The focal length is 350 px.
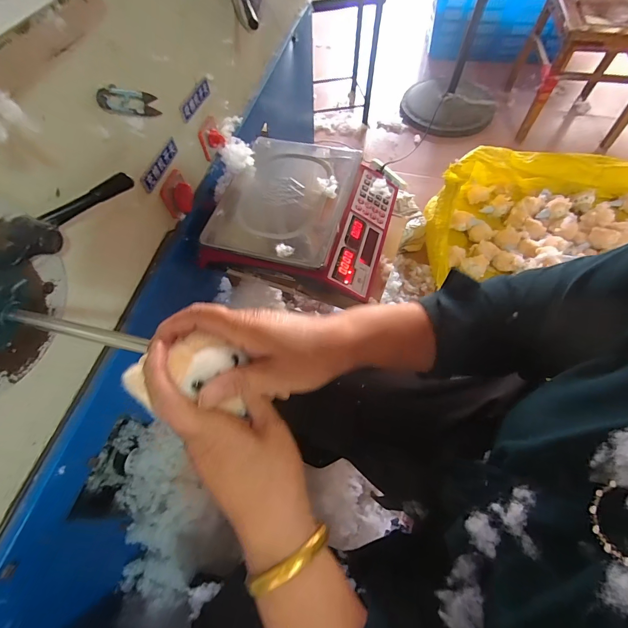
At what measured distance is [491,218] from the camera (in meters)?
1.286

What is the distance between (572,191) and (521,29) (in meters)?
0.993

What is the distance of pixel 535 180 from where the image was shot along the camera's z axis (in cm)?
129.8

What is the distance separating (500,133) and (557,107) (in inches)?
12.47

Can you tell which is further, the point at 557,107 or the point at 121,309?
the point at 557,107

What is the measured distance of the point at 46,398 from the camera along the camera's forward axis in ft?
1.338

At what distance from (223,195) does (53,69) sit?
0.333 metres

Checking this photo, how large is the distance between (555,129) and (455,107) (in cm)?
59.2

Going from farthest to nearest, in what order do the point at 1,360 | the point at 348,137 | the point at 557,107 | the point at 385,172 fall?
the point at 557,107
the point at 348,137
the point at 385,172
the point at 1,360

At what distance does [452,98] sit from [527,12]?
1.932ft

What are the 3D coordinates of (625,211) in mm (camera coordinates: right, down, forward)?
(1193, -394, 1329)

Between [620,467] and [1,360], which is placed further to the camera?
[1,360]

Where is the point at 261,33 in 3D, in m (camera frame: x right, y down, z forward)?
(-0.112, -0.602, 0.745)

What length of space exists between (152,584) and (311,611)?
56.4cm

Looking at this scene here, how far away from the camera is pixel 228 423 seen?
23.2cm

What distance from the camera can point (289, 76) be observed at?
1384mm

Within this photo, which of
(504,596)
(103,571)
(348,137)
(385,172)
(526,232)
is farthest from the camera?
(348,137)

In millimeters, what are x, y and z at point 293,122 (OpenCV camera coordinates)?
(-92, -867, 1573)

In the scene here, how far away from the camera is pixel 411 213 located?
123.7cm

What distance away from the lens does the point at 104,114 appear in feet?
1.355

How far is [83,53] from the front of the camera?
37.6 cm

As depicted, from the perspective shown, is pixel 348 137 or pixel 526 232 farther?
pixel 348 137

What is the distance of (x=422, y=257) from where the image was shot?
1248mm
